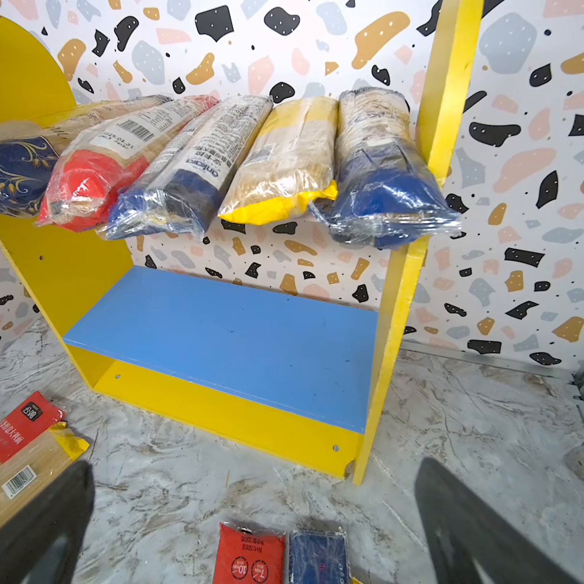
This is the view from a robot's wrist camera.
Operator: Looking at this photo, which side of the red-ended spaghetti pack near (115, 149) holds the yellow-ended pack near (283, 177), left or right?
Robot: right
Operator: When listing objects in order starting from the image's left edge, does the red-ended spaghetti pack near (115, 149) come after or before the gripper?
Robot: before
